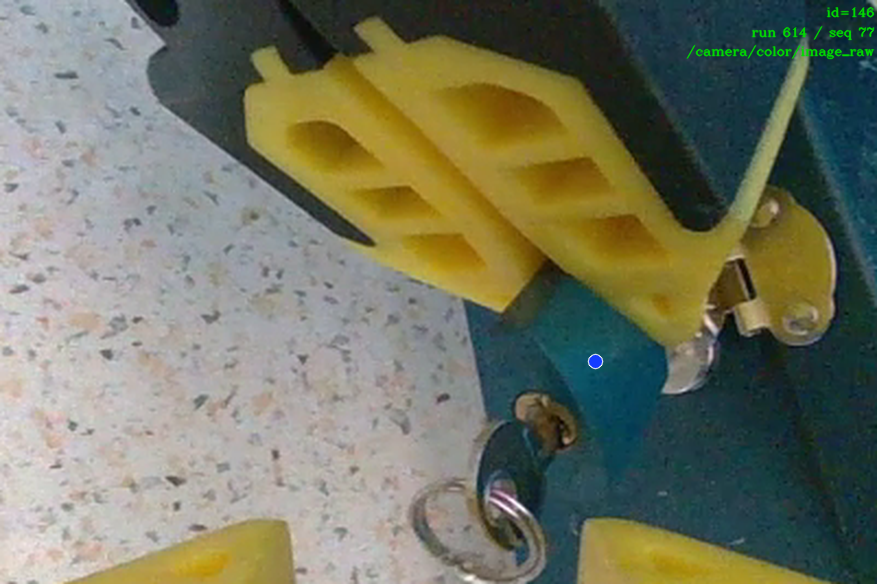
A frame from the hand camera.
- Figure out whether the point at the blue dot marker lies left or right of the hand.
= right
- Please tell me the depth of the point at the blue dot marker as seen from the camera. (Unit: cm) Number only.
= 10.3
